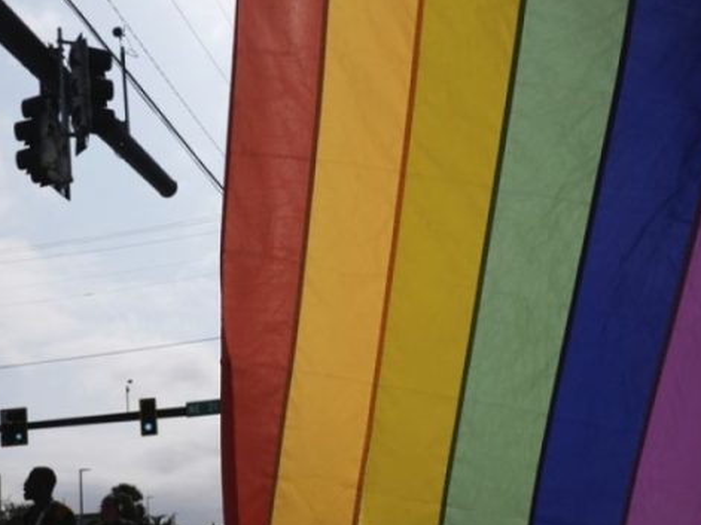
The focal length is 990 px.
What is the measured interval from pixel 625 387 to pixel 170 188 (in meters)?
8.51

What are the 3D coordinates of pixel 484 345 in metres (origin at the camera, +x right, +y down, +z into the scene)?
(0.46, 0.29, 3.55)

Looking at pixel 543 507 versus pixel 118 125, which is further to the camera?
pixel 118 125

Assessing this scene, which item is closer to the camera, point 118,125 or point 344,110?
point 344,110

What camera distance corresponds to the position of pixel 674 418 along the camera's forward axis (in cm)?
354

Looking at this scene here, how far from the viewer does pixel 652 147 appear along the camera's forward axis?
347cm

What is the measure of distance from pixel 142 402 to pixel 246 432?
22.4 meters

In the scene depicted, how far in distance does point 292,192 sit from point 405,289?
1.73 feet

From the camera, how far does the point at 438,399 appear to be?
356cm

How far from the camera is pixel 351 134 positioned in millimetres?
3514

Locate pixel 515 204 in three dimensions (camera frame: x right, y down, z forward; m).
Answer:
(0.57, -0.20, 3.51)

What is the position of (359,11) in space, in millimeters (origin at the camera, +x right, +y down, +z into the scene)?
(30, -899, 3523)

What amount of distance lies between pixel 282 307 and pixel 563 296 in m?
0.97

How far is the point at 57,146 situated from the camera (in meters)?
9.86

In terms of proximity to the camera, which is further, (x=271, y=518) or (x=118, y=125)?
(x=118, y=125)

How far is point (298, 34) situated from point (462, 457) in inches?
63.2

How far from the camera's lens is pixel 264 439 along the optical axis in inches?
140

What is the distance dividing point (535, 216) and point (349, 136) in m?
0.70

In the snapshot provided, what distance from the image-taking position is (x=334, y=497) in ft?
11.7

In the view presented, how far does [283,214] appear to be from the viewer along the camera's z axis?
11.5 ft

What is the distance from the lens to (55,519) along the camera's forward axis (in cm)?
589
